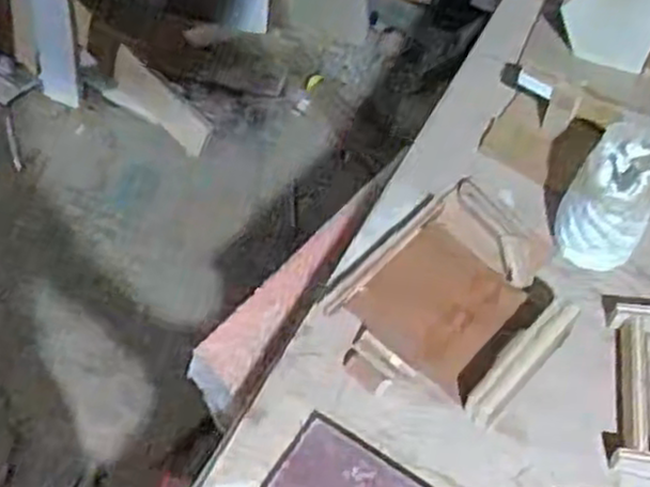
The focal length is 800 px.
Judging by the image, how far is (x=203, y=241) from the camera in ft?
5.062

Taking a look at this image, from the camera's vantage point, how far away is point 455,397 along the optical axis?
57.3cm

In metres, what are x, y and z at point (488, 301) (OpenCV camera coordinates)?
(0.122, 0.044, 0.599)

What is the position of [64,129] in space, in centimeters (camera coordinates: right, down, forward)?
(-54.6, -23.9, 171.3)

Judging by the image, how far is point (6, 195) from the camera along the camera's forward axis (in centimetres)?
174.5

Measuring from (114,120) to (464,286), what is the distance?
1226 mm

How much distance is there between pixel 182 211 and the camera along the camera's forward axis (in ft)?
5.216

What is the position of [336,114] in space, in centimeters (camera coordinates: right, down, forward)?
(2.3, -26.5, 165.7)

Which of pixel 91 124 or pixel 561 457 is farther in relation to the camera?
pixel 91 124

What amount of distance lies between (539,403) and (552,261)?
0.375ft

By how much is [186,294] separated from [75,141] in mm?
460

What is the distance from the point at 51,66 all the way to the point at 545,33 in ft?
4.299

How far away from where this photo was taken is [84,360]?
55.83 inches

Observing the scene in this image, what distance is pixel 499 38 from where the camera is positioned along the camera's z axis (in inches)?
31.10

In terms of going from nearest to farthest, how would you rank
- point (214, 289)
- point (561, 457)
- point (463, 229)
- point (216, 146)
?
1. point (561, 457)
2. point (463, 229)
3. point (214, 289)
4. point (216, 146)

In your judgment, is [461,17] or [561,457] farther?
[461,17]

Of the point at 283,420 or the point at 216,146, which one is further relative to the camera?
the point at 216,146

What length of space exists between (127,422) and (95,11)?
2.858 ft

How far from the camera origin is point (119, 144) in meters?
1.662

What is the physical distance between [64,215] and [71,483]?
0.564m

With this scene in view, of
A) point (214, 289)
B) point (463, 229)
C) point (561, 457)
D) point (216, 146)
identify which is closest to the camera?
point (561, 457)

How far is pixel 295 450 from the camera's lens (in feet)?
1.828

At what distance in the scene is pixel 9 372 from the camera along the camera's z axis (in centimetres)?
145.1
